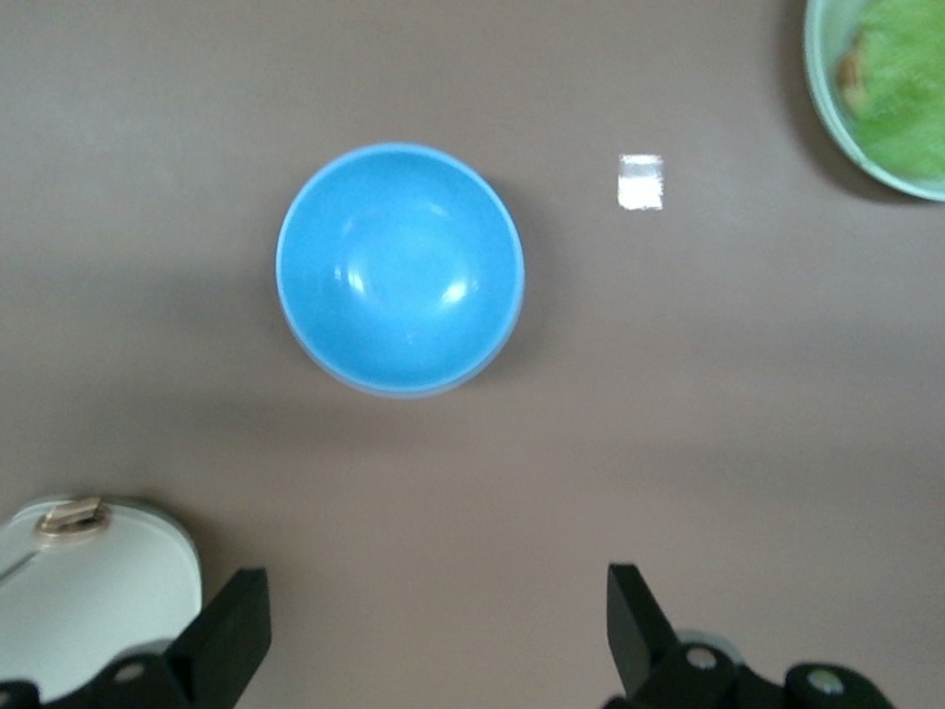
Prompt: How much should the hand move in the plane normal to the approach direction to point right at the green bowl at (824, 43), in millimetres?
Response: It's 203 millimetres to the right and 224 millimetres up in the gripper's frame.

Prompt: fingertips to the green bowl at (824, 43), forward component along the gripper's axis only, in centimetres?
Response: It's 17.1 centimetres.

